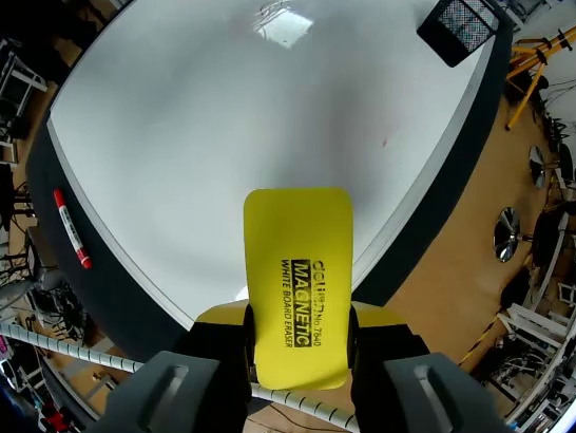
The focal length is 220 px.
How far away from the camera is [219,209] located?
0.656 feet

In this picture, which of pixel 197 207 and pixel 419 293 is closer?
pixel 197 207

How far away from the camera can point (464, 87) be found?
185 millimetres

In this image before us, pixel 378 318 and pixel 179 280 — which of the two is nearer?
pixel 378 318

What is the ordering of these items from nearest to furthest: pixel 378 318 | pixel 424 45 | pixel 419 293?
pixel 378 318 < pixel 424 45 < pixel 419 293

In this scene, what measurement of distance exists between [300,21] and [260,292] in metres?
0.278

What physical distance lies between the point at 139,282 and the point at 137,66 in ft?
0.901

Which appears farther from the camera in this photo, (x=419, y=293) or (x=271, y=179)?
(x=419, y=293)

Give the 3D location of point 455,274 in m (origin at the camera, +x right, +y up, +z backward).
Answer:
(0.938, -0.339, -0.968)

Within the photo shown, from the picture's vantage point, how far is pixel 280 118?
194 millimetres

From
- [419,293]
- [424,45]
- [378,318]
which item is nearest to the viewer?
[378,318]

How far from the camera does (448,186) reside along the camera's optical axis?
19.7 centimetres

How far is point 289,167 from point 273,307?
0.446 feet

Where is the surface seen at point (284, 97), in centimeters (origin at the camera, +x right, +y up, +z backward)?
(-0.5, 11.4, -19.3)

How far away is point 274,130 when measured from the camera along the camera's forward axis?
0.195 metres

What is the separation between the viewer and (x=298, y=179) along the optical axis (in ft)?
0.646

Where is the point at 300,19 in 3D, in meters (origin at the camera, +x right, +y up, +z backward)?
(0.010, 0.232, -0.186)

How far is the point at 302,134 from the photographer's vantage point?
19.5 centimetres

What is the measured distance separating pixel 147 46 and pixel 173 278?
12.00 inches

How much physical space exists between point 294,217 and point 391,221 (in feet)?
0.477

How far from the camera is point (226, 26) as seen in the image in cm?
18.9

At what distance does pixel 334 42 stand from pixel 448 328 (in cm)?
153.1

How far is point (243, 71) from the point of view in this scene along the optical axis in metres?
0.192
